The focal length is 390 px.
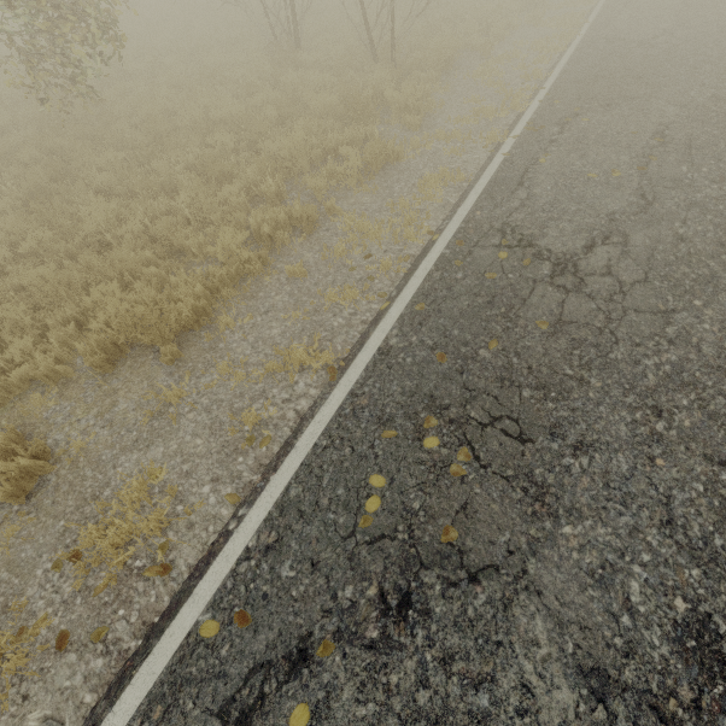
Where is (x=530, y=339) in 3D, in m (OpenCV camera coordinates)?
(1.86, -0.26, 4.28)

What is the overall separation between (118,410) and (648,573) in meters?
5.24

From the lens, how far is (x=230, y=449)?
3.99 meters

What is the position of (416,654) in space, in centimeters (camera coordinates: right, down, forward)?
(37, 201, 262)

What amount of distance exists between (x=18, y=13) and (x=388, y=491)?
32.7 feet

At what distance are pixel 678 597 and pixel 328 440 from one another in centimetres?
293

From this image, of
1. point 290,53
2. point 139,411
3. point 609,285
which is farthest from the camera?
point 290,53

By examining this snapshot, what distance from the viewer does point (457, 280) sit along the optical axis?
506cm

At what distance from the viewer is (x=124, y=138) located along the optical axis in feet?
29.0

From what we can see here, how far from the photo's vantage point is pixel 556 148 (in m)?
7.02

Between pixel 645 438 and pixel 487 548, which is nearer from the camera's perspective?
pixel 487 548

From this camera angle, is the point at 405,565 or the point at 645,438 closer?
the point at 405,565

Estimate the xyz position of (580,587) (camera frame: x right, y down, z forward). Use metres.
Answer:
(1.58, 1.64, 2.76)

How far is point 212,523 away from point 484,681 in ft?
8.08

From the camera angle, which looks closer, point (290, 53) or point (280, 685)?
point (280, 685)

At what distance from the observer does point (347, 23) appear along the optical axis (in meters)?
13.3

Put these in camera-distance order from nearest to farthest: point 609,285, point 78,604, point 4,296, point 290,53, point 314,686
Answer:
1. point 314,686
2. point 78,604
3. point 609,285
4. point 4,296
5. point 290,53

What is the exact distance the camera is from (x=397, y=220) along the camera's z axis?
6280 mm

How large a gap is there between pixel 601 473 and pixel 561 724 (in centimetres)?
178

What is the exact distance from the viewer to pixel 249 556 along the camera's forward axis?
318 cm

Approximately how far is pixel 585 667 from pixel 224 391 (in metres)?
4.01

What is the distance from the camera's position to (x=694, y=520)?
2972mm

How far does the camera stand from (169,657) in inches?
110
